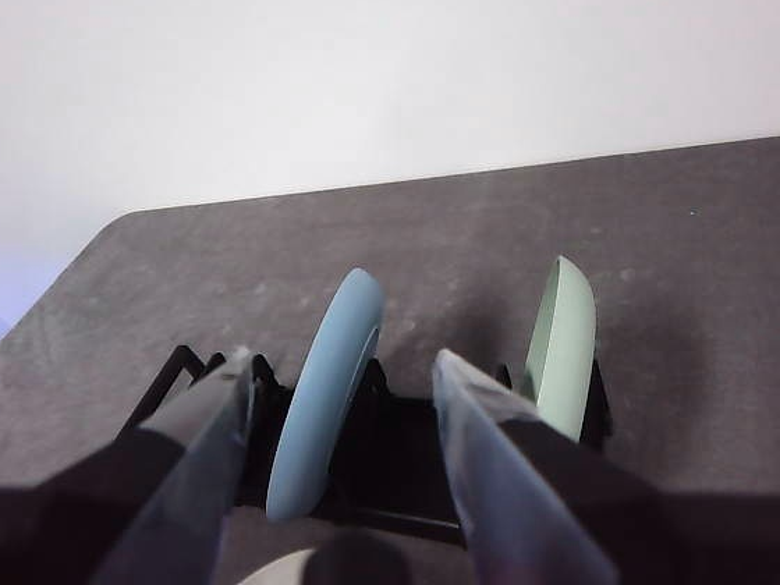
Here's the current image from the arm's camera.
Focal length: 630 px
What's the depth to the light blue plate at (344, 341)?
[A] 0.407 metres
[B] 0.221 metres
[A] 0.407 metres
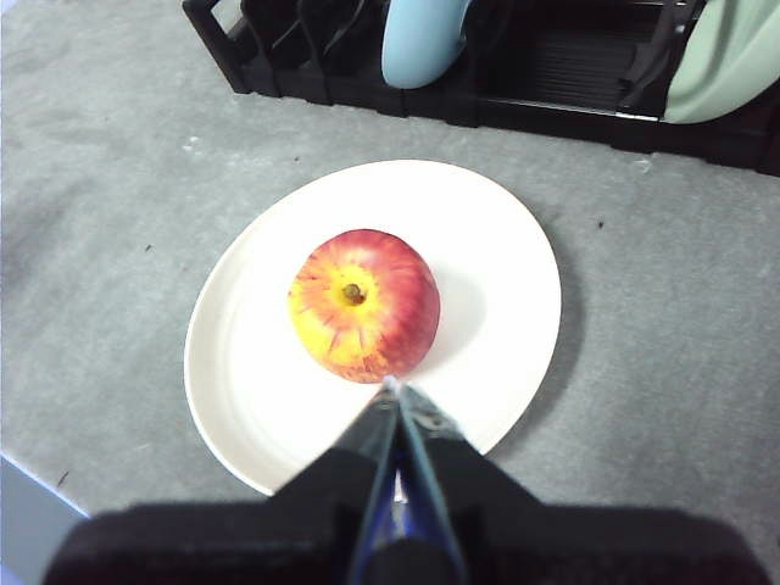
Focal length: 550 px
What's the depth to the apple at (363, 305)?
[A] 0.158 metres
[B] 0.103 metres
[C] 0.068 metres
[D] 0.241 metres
[D] 0.241 metres
